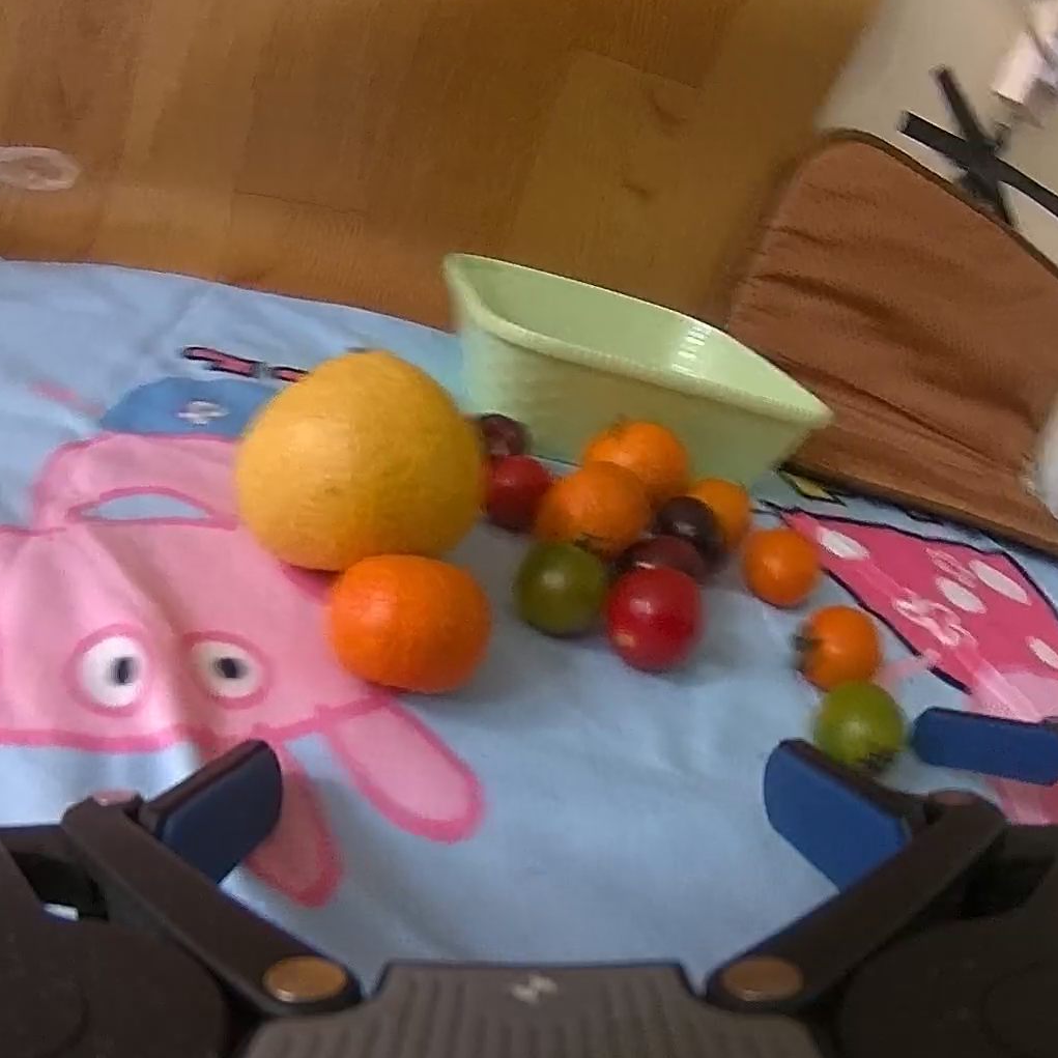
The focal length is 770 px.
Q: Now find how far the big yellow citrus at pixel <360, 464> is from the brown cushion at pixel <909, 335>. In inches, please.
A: Straight line: 20 in.
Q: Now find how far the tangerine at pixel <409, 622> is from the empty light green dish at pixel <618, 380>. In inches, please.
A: Straight line: 6 in.
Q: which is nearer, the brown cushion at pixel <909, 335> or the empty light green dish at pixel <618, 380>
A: Pretty sure it's the empty light green dish.
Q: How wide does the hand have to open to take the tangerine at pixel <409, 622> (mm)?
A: roughly 39 mm
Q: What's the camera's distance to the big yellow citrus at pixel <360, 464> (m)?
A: Roughly 0.18 m from the viewpoint.
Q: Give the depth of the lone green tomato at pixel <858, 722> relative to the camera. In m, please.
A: 0.20 m from the camera.
